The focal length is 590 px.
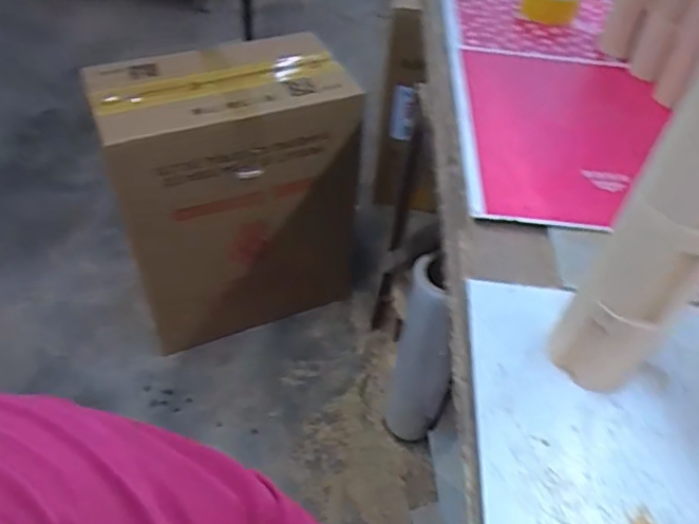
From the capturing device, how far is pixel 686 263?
417 millimetres

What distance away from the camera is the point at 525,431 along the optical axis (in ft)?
1.667

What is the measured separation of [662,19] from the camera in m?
0.940

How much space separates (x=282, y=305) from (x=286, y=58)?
581mm

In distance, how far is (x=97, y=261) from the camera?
1.473 meters

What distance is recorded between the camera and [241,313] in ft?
4.422

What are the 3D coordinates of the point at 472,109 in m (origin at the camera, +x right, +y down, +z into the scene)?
(0.186, -0.230, 0.891)

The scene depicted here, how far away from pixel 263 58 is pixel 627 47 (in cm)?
63.9

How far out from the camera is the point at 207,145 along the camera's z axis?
102.3cm

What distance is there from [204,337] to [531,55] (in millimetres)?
910

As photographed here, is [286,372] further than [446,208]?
Yes

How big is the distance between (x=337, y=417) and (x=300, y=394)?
0.101 m

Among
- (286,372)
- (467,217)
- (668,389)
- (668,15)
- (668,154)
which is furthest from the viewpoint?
(286,372)

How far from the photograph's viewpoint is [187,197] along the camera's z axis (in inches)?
42.54

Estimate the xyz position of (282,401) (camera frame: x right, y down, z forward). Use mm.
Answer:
(-146, 305, 1288)

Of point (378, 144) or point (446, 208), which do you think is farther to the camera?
point (378, 144)

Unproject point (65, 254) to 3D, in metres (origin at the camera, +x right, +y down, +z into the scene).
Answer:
(-0.704, -0.020, 1.467)

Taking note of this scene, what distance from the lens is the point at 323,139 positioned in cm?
111.8

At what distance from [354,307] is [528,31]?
2.387 feet

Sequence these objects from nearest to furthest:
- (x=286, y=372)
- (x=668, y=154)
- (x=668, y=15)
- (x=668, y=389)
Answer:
(x=668, y=154) → (x=668, y=389) → (x=668, y=15) → (x=286, y=372)

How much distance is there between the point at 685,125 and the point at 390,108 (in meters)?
1.266

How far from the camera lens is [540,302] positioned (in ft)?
1.982

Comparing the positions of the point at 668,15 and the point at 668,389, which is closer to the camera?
the point at 668,389
